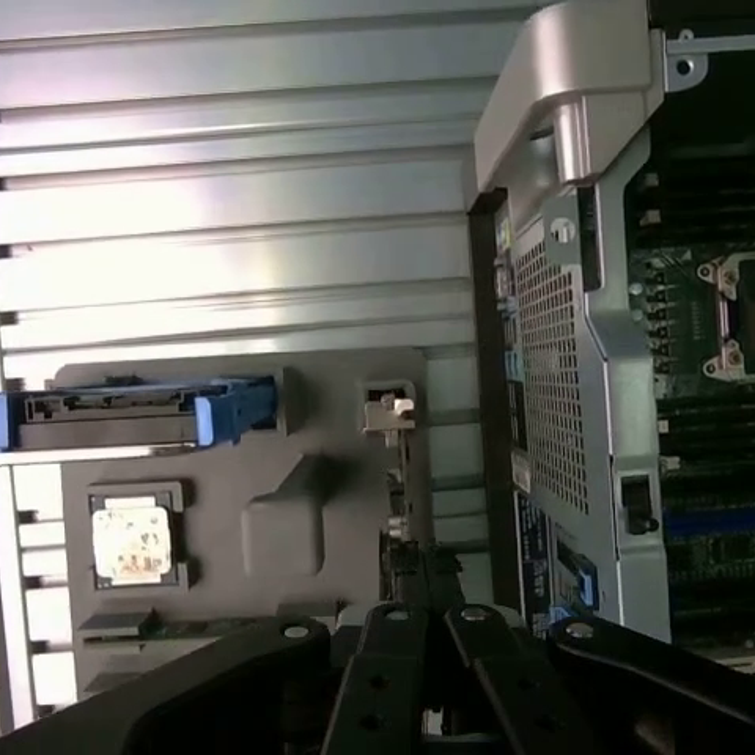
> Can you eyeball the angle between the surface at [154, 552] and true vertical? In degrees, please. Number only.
88
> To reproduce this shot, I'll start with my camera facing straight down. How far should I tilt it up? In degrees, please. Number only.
1
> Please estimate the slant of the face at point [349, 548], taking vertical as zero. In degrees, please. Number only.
89
